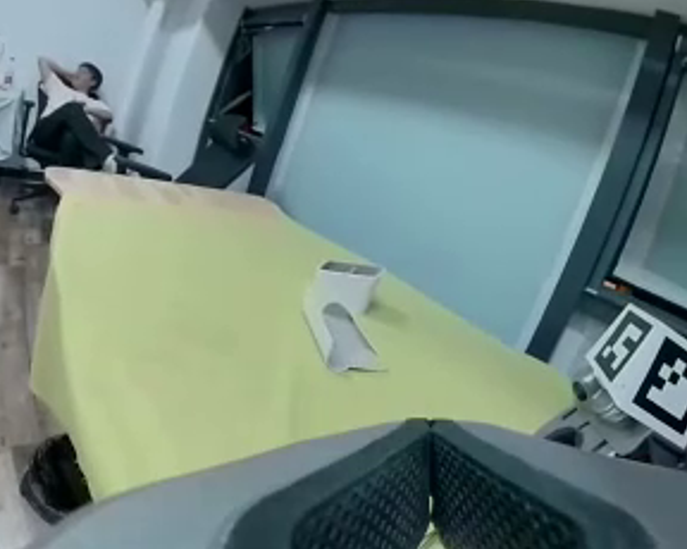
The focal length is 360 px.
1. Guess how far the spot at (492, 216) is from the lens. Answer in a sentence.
From the viewpoint of this photo, the spot at (492, 216) is 1186 mm away.
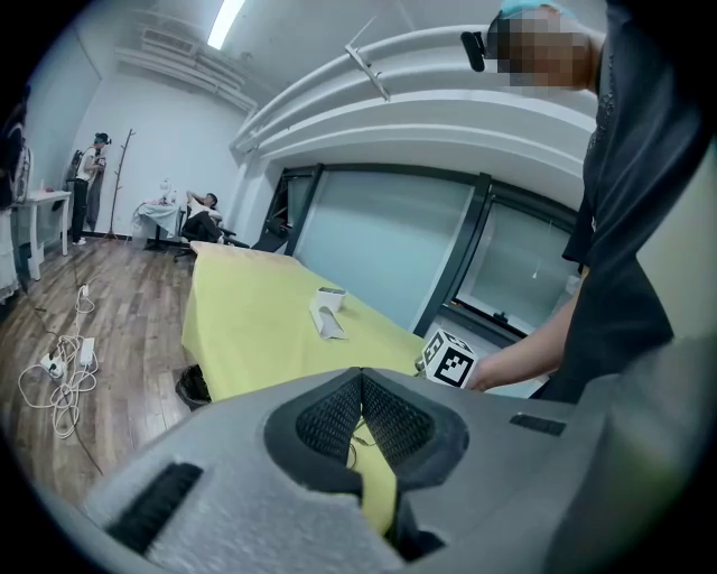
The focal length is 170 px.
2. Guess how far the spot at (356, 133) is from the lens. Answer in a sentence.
From the viewpoint of this photo, the spot at (356, 133) is 1101 mm away.
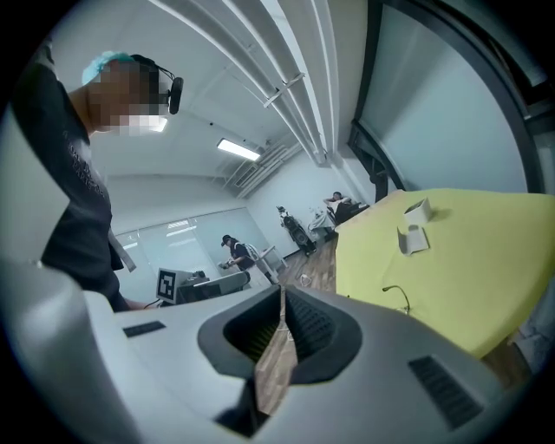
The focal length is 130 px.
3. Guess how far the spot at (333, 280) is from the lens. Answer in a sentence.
From the viewpoint of this photo, the spot at (333, 280) is 1737 mm away.
